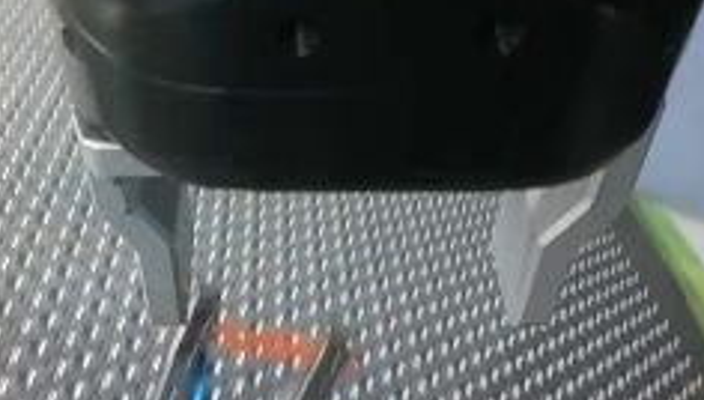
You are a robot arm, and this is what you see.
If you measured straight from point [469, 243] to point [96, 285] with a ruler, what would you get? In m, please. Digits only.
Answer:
0.300
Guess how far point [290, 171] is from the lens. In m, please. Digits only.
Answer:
0.093
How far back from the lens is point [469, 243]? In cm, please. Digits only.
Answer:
65.4
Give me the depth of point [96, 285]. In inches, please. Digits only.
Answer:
17.3
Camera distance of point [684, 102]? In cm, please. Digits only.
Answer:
96.2
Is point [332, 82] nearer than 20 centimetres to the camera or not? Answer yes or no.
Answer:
Yes
